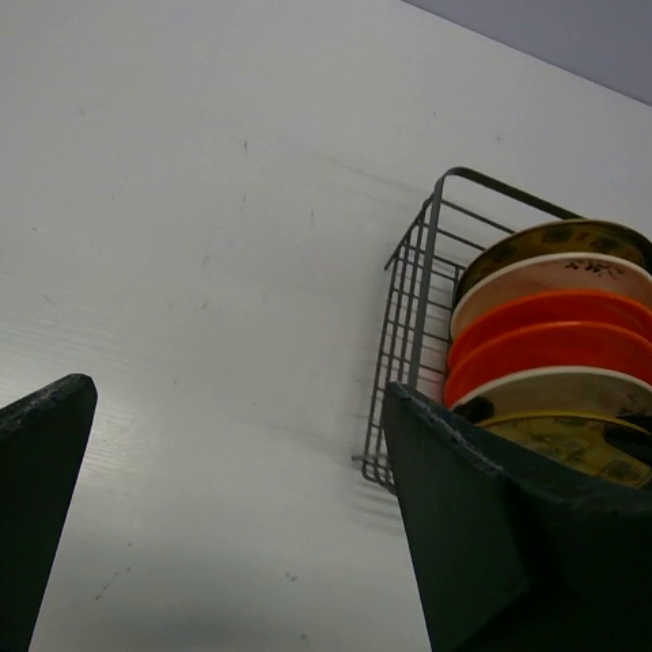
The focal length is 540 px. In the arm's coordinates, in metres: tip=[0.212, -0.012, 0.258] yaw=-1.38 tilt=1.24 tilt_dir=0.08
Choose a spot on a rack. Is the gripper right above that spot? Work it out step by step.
Rack: at (416, 313)
Spot straight below the gripper: (142, 466)
Offset right in the image ~ 0.230 m
Offset up in the image ~ 0.140 m
Image right, in the arm's axes = (cos(yaw), sin(yaw)) = (cos(-1.38), sin(-1.38)) = (0.190, -0.982)
Image up, in the arm's axes = (-sin(yaw), cos(yaw)) = (0.982, 0.190)
Move = offset right * image right + offset up * image up = 0.230 * (0.190, -0.982) + 0.140 * (0.982, 0.190) = (0.181, -0.199) m
Goal = tip + move = (0.212, -0.012) + (0.181, -0.199) = (0.393, -0.211) m
Distance to move = sqrt(0.181**2 + (-0.199)**2) = 0.269 m
Lined up (within 0.02 m)? 0.269 >= 0.02, so no
